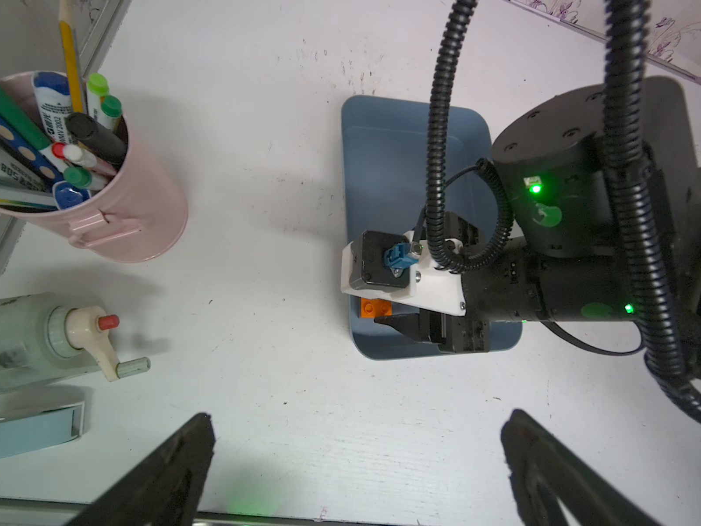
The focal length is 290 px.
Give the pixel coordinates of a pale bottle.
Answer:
(5, 347)

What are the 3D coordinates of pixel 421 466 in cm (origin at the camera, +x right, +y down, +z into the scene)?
(7.1, 19.0, 29.5)

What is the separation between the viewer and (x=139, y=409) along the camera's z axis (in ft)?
0.860

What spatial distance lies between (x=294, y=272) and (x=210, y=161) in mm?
145

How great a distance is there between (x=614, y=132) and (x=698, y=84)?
800 mm

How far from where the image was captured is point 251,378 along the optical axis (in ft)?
0.931

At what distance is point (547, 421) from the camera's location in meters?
0.330

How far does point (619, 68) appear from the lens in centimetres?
8.2

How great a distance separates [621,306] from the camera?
131 millimetres

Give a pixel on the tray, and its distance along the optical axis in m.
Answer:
(382,150), 0.365 m

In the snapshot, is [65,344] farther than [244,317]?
No

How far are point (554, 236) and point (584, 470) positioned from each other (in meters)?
0.092

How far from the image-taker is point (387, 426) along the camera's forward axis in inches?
11.70

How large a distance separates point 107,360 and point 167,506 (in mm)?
196

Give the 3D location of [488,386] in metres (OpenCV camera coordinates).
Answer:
(0.154, 0.129, 0.327)

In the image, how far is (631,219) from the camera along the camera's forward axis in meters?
0.099

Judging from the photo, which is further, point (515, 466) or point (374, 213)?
point (374, 213)

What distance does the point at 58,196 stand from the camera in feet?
0.597

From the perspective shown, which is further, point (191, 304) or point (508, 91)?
point (508, 91)
